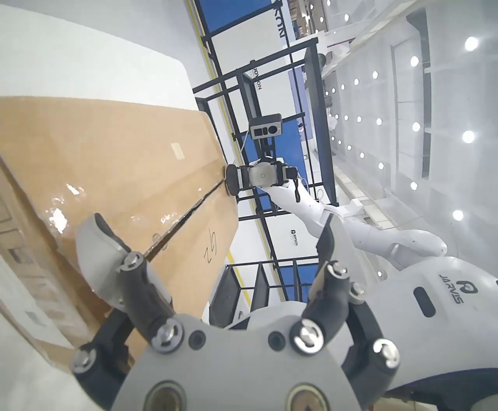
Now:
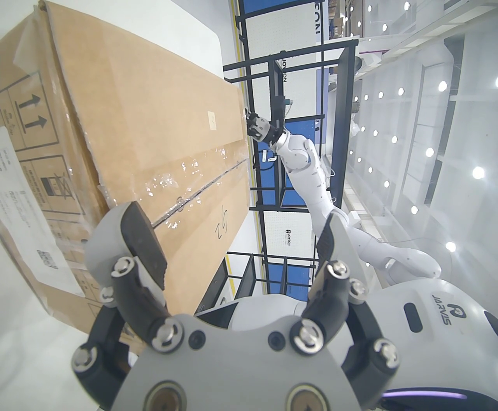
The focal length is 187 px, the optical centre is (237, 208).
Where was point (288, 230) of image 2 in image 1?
[292, 230]
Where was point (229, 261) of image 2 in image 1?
[239, 273]
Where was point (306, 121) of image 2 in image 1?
[288, 122]
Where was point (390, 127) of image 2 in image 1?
[372, 110]
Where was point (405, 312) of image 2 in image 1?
[415, 297]
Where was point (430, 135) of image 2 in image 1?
[413, 110]
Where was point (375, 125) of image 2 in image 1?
[357, 111]
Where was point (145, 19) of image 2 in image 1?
[102, 65]
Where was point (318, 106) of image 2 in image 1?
[296, 105]
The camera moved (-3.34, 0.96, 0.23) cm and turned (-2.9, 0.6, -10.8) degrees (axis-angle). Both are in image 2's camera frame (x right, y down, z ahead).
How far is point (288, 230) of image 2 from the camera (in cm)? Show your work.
In image 1: (292, 230)
Lens distortion: small
With the camera's turn undone = (292, 230) rotated by (2.9, -0.6, 10.8) degrees = (285, 230)
Parallax in x = 285 - 288 = -3 px, too small to triangulate
Depth ≈ 356.5 cm
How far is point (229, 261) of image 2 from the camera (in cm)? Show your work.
In image 1: (239, 273)
Lens distortion: small
With the camera's turn undone = (239, 273) rotated by (2.9, -0.6, 10.8) degrees = (226, 262)
Parallax in x = 226 - 229 = -3 px, too small to triangulate
Depth ≈ 241.9 cm
